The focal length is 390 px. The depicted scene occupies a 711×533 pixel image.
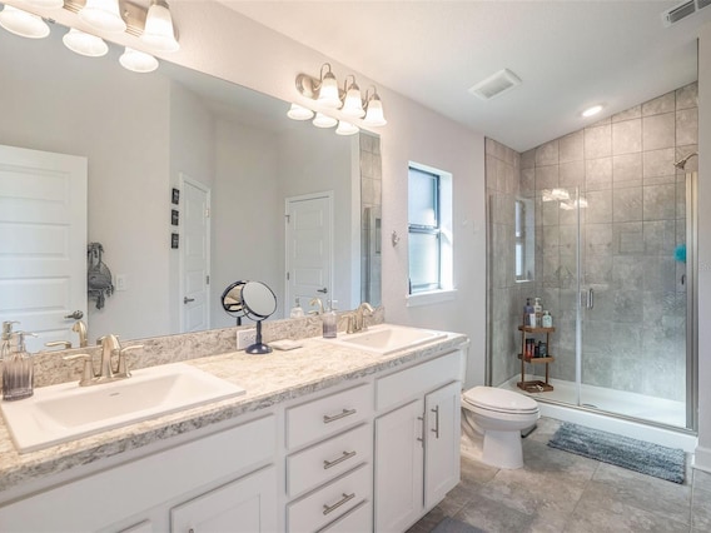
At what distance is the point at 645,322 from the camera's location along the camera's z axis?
345 centimetres

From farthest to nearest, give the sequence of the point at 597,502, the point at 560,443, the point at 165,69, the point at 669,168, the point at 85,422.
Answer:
the point at 669,168, the point at 560,443, the point at 597,502, the point at 165,69, the point at 85,422

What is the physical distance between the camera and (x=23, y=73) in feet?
3.73

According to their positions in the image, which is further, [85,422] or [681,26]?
[681,26]

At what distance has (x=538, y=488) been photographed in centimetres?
222

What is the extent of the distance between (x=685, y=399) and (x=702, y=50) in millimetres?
2425

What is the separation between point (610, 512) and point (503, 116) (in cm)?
270

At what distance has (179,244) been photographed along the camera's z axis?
152 centimetres

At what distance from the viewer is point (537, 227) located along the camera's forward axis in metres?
3.90

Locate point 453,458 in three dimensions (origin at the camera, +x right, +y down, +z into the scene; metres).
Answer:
(0.50, 0.98, 2.02)

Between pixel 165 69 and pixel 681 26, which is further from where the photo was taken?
pixel 681 26

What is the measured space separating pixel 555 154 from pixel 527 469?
291 cm

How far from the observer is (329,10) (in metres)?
1.80

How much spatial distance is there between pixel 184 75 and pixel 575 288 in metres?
3.59

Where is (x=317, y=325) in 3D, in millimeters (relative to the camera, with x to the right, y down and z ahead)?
(-203, 310, 2033)

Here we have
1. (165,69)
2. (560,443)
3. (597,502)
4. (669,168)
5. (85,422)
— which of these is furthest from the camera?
(669,168)

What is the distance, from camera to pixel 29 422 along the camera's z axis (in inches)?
35.0

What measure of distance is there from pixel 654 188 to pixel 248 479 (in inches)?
151

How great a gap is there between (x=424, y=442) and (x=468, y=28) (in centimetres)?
208

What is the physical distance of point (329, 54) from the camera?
6.84 feet

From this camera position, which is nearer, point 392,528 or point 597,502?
point 392,528

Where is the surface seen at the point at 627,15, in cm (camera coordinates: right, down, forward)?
(147, -136, 217)

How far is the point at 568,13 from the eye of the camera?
2.06 metres
